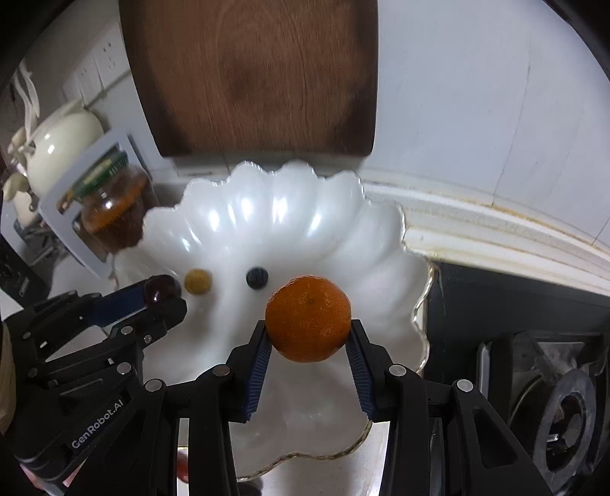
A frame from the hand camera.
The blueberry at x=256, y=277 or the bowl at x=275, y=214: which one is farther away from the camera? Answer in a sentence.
The bowl is farther.
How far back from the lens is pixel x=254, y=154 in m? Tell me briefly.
0.255 m, roughly.
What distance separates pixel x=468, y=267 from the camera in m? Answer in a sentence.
The depth is 0.217 m.
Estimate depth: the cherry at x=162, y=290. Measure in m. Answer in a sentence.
I'd estimate 0.128 m.
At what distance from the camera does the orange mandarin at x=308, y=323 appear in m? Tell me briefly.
Approximately 0.101 m.
